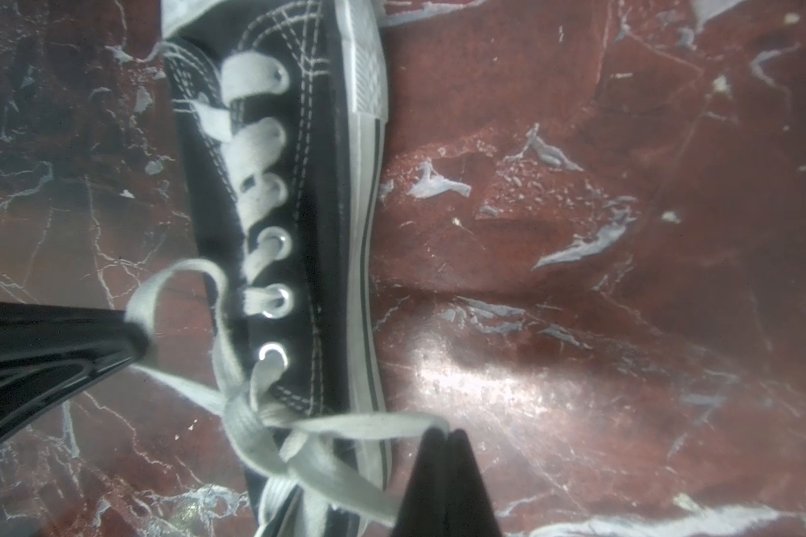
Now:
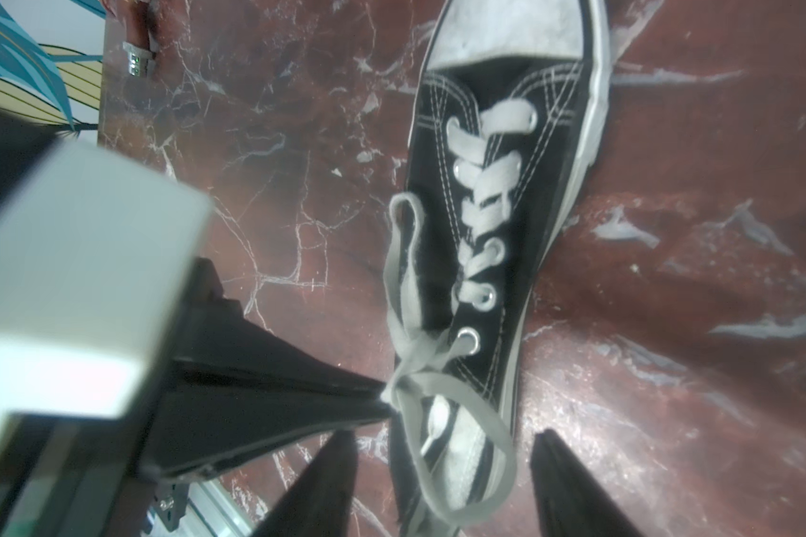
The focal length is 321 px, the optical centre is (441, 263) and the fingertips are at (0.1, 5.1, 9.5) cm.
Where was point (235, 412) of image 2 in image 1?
out of view
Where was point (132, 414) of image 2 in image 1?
out of view
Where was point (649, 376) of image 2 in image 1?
[495, 328]
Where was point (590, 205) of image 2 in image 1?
[400, 165]
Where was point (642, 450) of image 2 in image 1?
[506, 405]
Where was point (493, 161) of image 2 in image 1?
[237, 134]
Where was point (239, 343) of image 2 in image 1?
out of view
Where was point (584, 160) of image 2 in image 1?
[366, 115]
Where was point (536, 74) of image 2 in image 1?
[263, 17]
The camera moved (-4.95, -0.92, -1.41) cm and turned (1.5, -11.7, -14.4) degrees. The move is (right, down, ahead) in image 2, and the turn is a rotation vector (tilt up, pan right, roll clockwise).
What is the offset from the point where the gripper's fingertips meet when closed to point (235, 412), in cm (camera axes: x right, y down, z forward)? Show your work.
In image 1: out of view, so can't triangulate
Estimated depth: about 10.2 cm
Right of the camera: about -6.6 cm
Down from the camera: about 4.4 cm
From the fingertips = (right, down, depth) - fingertips = (-6.6, 4.4, 10.2) - (0.1, 5.1, 9.5) = (-6.7, -0.7, 0.7) cm
Is that point where the fingertips would close? no
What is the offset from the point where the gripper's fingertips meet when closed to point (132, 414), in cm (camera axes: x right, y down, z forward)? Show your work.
In image 1: out of view, so can't triangulate
Estimated depth: about 8.9 cm
Right of the camera: about -8.6 cm
Down from the camera: about 3.9 cm
From the fingertips = (right, down, depth) - fingertips = (-8.6, 3.9, 8.9) - (0.1, 5.1, 9.5) = (-8.7, -1.2, -0.6) cm
Is that point where the fingertips would close? no
